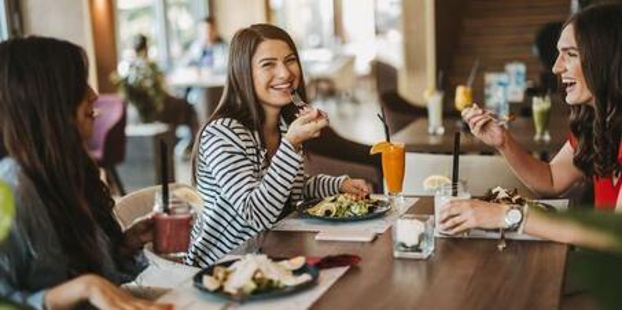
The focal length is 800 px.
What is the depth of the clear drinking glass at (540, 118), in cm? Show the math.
Edge pixels: (541, 95), (540, 141)
Actual span ≈ 23.1 cm
Apparent span = √((541 − 540)² + (141 − 95)²) = 46 px
Depth = focal length × actual span ÷ apparent span = 800 × 23.1 ÷ 46 = 401.7 cm
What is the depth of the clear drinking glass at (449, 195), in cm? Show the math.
Edge pixels: (465, 182), (436, 232)
Actual span ≈ 15.4 cm
Apparent span = √((465 − 436)² + (232 − 182)²) = 58 px
Depth = focal length × actual span ÷ apparent span = 800 × 15.4 ÷ 58 = 212.4 cm
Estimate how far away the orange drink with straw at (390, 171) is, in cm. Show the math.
Edge pixels: (387, 141), (387, 193)
Actual span ≈ 15.8 cm
Apparent span = 193 − 141 = 52 px
Depth = focal length × actual span ÷ apparent span = 800 × 15.8 ÷ 52 = 243.1 cm
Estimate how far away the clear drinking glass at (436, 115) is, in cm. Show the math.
Edge pixels: (434, 89), (436, 135)
Actual span ≈ 25.8 cm
Apparent span = √((436 − 434)² + (135 − 89)²) = 46 px
Depth = focal length × actual span ÷ apparent span = 800 × 25.8 ÷ 46 = 448.7 cm
